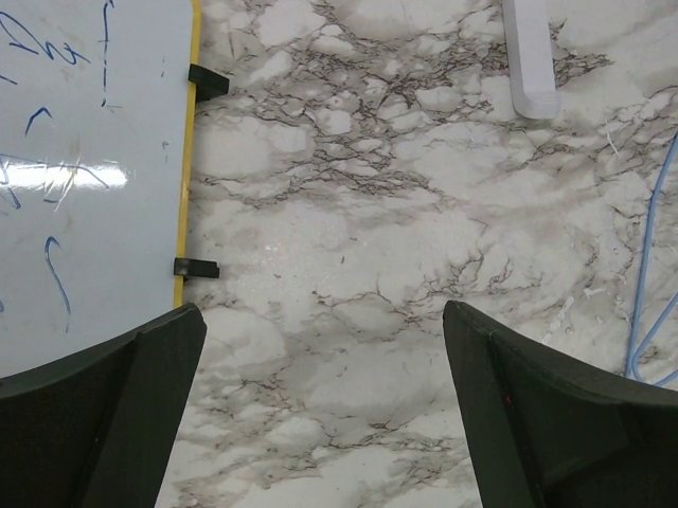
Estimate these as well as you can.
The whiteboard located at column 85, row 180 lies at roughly 0.275 m from the camera.
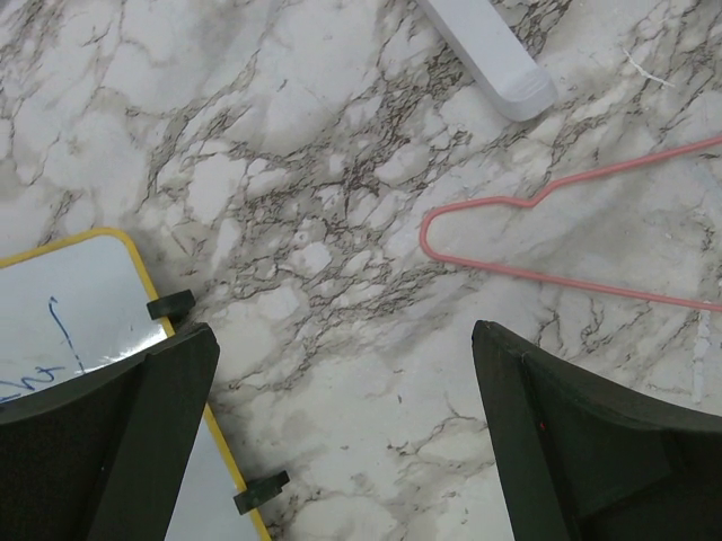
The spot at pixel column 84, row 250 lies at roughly 0.314 m from the camera.
